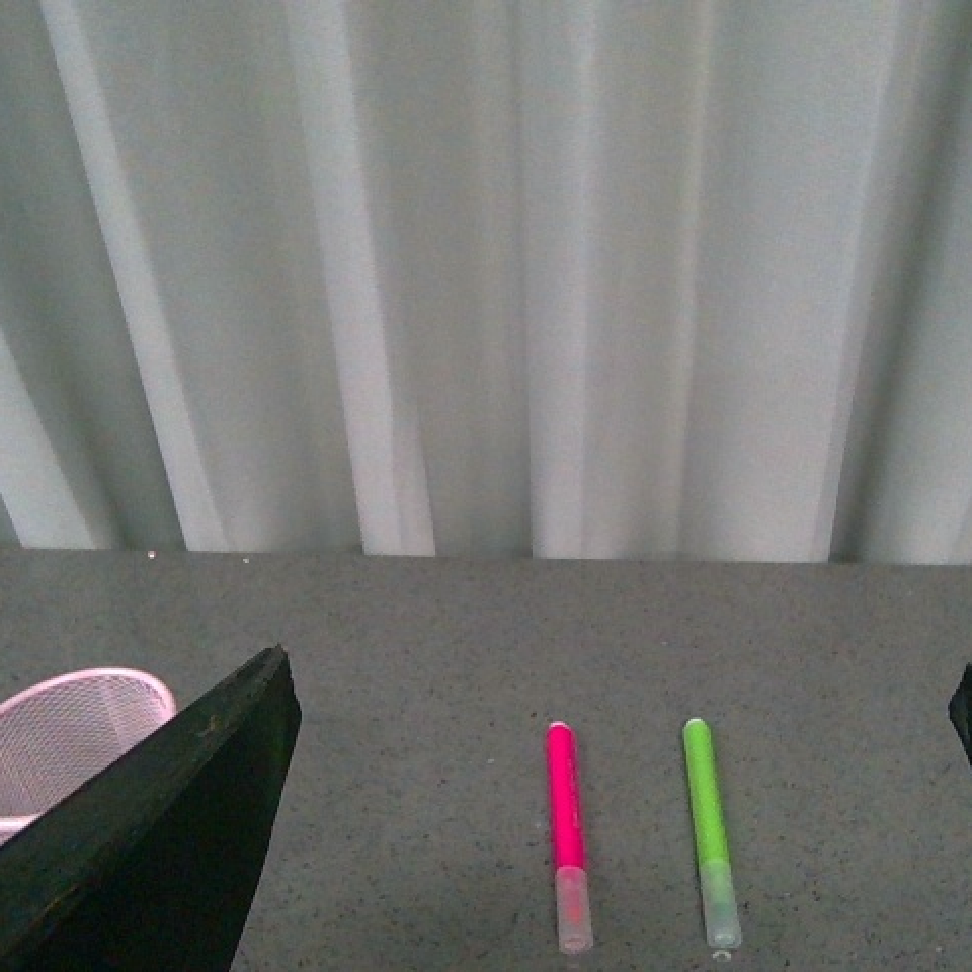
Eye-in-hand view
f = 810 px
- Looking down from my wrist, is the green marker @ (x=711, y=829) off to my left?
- Nope
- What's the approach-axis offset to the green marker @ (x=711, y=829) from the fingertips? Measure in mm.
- 197 millimetres
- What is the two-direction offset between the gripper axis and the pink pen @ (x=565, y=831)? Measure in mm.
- 1 millimetre right and 288 millimetres down
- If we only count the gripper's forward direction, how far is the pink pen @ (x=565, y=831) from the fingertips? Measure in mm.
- 197 millimetres
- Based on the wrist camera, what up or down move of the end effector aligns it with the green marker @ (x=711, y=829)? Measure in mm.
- 286 millimetres down
